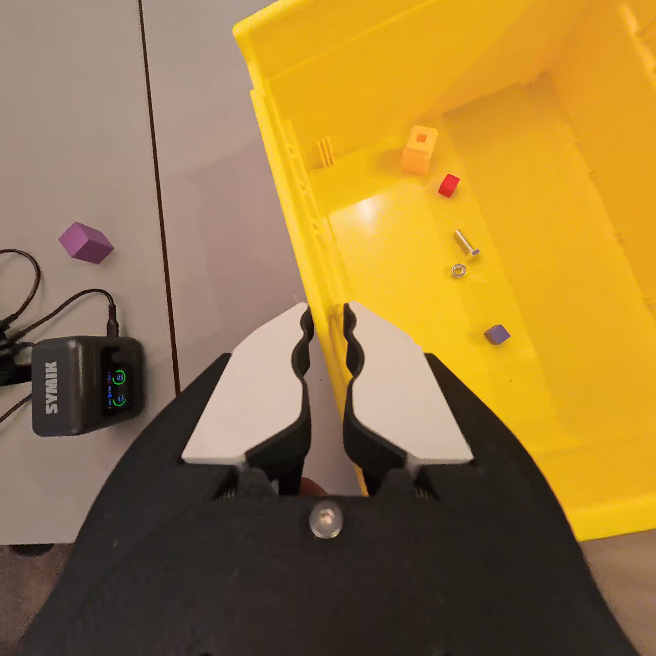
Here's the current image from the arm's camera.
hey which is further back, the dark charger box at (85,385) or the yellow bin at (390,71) the dark charger box
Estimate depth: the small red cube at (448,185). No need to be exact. 20 cm
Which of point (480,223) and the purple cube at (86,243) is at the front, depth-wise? point (480,223)
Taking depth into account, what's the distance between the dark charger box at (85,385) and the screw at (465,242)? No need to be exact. 30 cm
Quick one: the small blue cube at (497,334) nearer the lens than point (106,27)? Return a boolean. true
